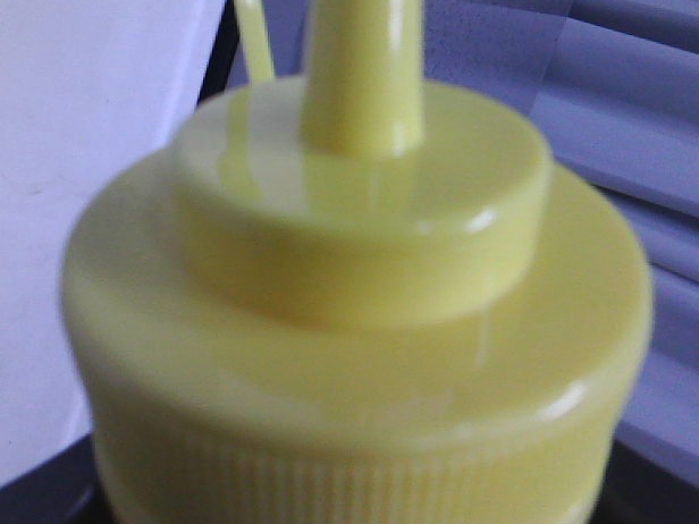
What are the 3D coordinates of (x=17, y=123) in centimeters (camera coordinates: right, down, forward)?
(-13.1, -5.5, 22.0)

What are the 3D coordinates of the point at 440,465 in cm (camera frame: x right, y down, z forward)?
(0.8, 1.9, 5.3)

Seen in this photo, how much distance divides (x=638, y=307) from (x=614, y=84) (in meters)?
0.89

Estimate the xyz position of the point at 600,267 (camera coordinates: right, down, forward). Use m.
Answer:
(0.031, 0.001, 0.070)

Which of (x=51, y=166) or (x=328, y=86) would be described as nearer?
(x=328, y=86)

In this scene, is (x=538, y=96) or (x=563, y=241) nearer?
(x=563, y=241)

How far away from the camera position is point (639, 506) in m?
0.07

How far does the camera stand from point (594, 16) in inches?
32.55

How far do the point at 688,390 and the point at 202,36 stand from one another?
803mm

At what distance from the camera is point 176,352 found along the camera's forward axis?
55 mm

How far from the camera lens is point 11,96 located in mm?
214

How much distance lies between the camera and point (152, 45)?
0.27 meters

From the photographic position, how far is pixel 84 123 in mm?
248

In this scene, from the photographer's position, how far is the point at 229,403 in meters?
0.05

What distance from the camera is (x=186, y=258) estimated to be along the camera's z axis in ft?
0.21

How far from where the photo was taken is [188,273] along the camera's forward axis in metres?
0.06

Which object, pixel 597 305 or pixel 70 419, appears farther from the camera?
pixel 70 419

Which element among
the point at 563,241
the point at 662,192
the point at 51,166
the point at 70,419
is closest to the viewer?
the point at 563,241

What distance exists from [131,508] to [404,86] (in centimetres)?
5.7

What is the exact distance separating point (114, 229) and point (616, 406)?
63mm

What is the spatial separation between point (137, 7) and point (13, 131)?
79 millimetres

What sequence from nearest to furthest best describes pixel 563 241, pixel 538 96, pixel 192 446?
pixel 192 446 → pixel 563 241 → pixel 538 96

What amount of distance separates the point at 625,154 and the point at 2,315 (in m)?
0.80
